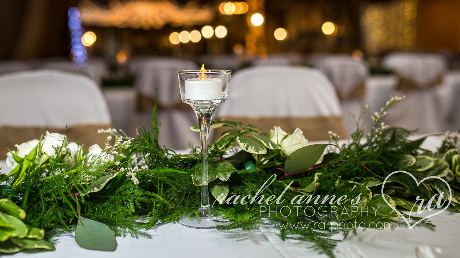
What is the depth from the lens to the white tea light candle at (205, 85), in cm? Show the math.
Opposite edges: (184, 86), (221, 86)
Actual size parallel to the image plane ≈ 5.5 cm
Apparent size = 221 - 184 = 37 px
Focal length ≈ 380 px
Distance from the camera = focal length * actual size / apparent size = 380 * 5.5 / 37 = 56.5 cm
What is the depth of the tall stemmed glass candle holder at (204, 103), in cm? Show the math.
Opposite edges: (221, 69), (200, 217)
Actual size parallel to the image plane ≈ 22.9 cm
Apparent size = sqrt((221 - 200)^2 + (217 - 69)^2) = 149 px
Distance from the camera = focal length * actual size / apparent size = 380 * 22.9 / 149 = 58.4 cm
